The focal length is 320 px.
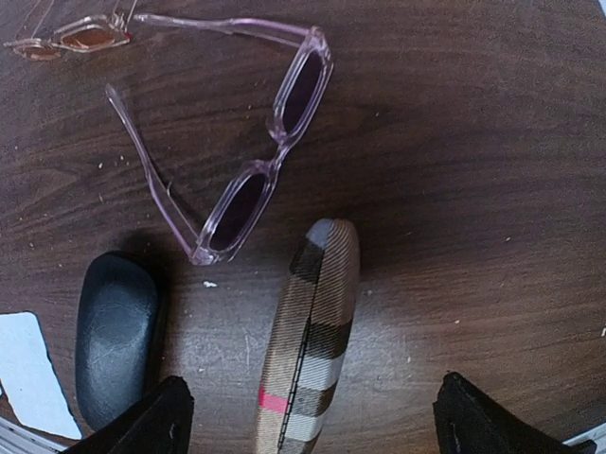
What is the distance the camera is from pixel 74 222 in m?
0.209

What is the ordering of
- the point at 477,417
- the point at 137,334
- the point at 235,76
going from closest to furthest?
the point at 477,417 < the point at 137,334 < the point at 235,76

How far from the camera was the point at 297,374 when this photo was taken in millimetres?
134

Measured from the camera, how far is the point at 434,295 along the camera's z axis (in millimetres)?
187

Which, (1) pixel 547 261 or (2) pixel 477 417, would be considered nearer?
(2) pixel 477 417

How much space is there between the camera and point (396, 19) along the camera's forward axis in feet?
0.605

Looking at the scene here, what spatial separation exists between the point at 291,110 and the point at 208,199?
0.248ft

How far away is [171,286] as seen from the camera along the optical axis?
202 mm

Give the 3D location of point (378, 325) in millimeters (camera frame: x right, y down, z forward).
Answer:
(44, 63, 190)

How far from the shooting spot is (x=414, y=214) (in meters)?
0.187

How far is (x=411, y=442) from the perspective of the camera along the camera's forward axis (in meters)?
0.189

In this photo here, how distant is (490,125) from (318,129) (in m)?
0.114

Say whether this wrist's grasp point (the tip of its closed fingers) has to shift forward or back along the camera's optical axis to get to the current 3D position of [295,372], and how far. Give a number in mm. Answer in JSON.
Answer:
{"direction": "forward", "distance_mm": 42}

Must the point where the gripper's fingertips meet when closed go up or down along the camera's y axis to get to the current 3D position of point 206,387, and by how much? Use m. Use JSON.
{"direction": "down", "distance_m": 0.061}

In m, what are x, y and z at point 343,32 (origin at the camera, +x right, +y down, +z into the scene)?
(0.024, -0.129, 0.188)

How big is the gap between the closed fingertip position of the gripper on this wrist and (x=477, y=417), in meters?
0.051

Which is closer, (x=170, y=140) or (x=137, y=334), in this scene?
(x=137, y=334)

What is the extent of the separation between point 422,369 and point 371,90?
0.601ft

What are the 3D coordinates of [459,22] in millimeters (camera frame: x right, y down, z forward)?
(108, -145, 180)

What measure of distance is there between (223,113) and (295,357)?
0.504 feet

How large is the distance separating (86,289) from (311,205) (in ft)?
0.518

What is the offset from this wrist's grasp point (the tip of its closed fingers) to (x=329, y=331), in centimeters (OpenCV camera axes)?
(0.8, -0.9, 3.9)

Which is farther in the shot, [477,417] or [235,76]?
[235,76]

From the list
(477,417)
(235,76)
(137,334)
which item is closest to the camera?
(477,417)

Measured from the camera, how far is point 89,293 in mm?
172

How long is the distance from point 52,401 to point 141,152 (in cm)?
27.1

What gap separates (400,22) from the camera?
0.604ft
